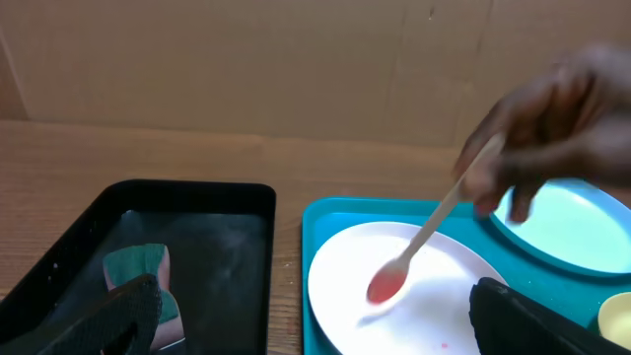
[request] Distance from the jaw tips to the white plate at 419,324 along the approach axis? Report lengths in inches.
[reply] 4.7
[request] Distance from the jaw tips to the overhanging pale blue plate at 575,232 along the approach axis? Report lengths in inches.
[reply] 10.2
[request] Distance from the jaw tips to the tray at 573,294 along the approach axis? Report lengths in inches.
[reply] 6.5
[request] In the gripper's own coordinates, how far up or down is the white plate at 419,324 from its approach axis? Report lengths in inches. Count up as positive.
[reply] -6.4
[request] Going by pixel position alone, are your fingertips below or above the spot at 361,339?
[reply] above
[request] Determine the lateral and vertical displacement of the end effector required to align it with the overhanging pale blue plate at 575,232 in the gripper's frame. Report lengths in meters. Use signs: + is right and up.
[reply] [+0.324, -0.164]
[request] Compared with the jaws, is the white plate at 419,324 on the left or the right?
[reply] right
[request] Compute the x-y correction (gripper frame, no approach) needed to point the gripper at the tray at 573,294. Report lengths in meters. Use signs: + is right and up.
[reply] [+0.259, -0.174]
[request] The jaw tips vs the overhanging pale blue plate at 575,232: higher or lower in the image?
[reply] lower
